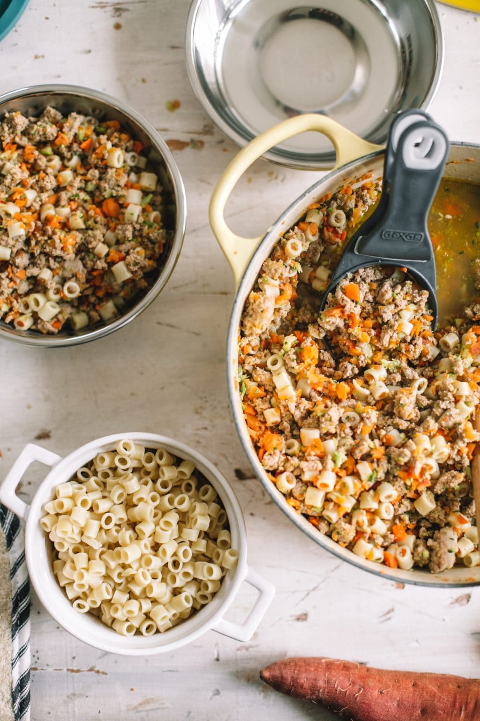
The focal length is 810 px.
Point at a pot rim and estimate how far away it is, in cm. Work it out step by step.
Position in the image: (79, 622)
Endpoints: (27, 520), (245, 579)
Size in pixels = √((245 - 27)² + (579 - 520)²) = 226 px
True size ≈ 12.7 cm
Distance from the camera = focal length × true size / size in pixels = 810 × 12.7 / 226 = 45.5 cm
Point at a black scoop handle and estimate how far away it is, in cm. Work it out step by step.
Position in the image: (409, 198)
Endpoints: (392, 260), (431, 122)
Size in pixels = √((431 - 392)² + (260 - 122)²) = 143 px
True size ≈ 7.4 cm
Distance from the camera = focal length × true size / size in pixels = 810 × 7.4 / 143 = 41.9 cm
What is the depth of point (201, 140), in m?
0.513
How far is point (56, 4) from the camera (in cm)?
51.8
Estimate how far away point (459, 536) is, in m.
0.458
